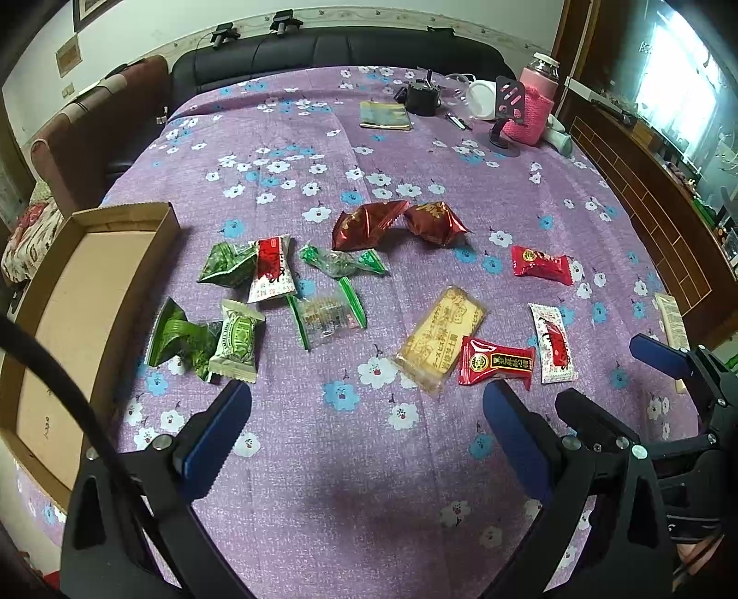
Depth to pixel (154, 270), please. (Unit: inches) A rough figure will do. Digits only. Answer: 8
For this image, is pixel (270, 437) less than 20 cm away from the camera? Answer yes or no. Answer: yes
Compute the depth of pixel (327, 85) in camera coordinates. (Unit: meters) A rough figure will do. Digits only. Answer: 0.43
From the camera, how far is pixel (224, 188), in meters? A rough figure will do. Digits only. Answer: 0.28
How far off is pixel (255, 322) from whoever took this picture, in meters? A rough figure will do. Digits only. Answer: 0.19
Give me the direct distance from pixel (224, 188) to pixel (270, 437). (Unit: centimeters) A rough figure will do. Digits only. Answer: 27
